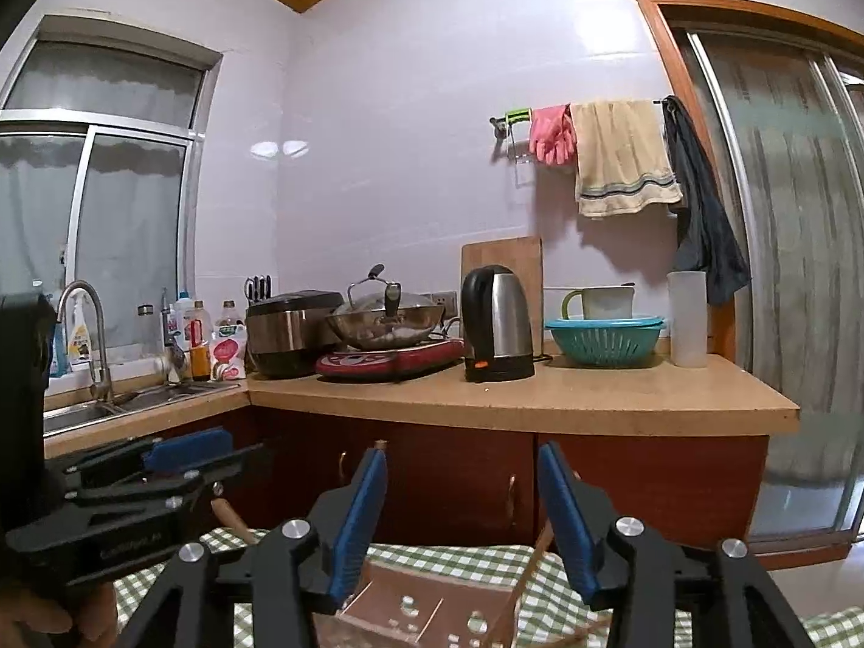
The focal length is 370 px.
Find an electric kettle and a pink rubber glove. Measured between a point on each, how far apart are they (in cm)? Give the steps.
Electric kettle: at (493, 297), depth ≈ 71.7 cm
Pink rubber glove: at (550, 135), depth ≈ 86.4 cm
Gap in the image plane ≈ 52.7 cm
Depth gap = 86.4 - 71.7 = 14.7 cm
Straight-line distance = sqrt(gap in the image plane^2 + depth gap^2) = sqrt(52.7^2 + 14.7^2) = 54.7 cm
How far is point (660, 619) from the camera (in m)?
0.049
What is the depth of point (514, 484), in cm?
58.0
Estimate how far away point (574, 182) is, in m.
0.981
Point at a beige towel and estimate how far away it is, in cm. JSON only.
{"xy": [625, 174], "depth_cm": 83.4}
